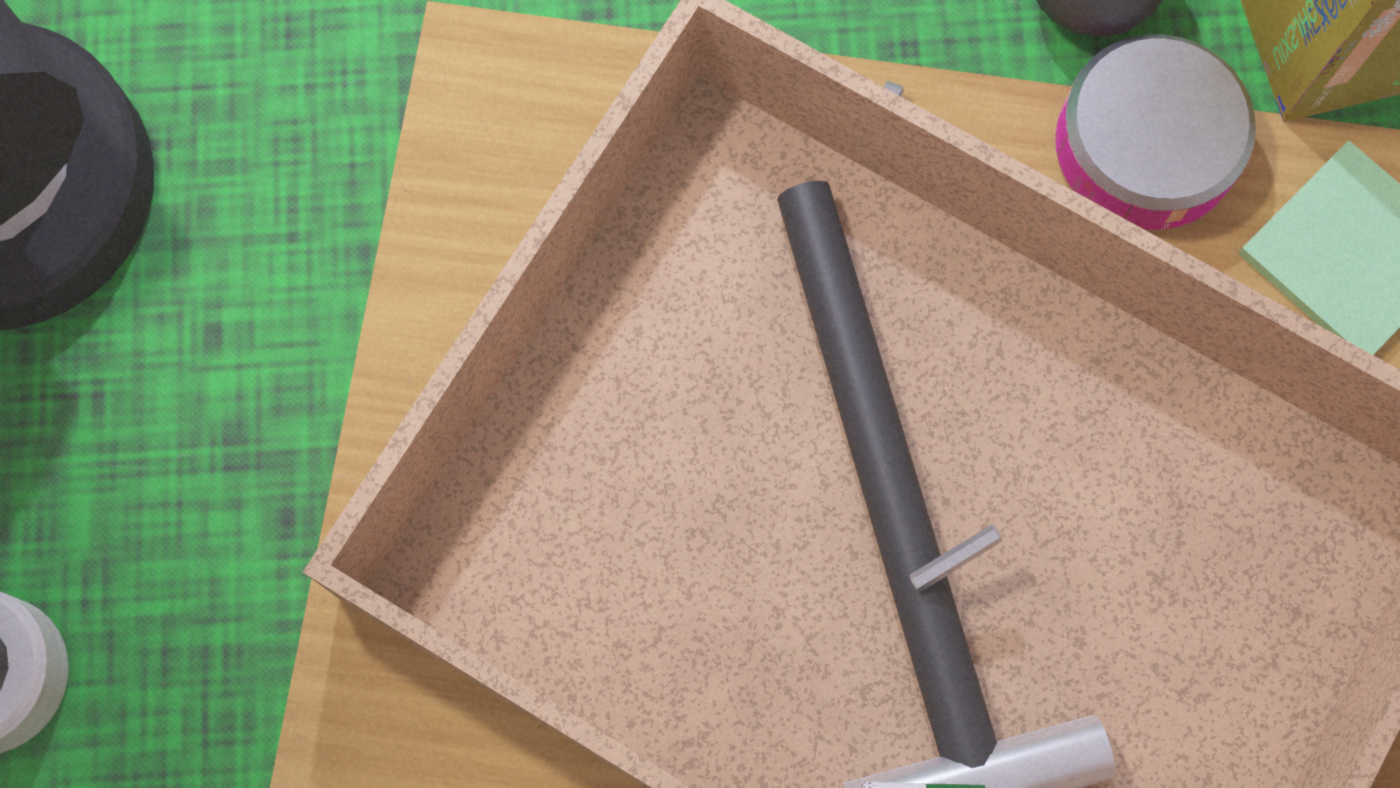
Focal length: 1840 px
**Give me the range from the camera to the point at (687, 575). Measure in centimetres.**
80.4 centimeters.

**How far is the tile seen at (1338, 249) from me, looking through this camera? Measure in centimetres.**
83.6 centimeters.

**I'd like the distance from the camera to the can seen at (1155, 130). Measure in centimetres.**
82.2 centimeters.

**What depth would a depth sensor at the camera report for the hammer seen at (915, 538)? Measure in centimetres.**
78.2 centimeters.

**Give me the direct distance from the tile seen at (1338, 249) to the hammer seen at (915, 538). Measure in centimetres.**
24.1 centimeters.

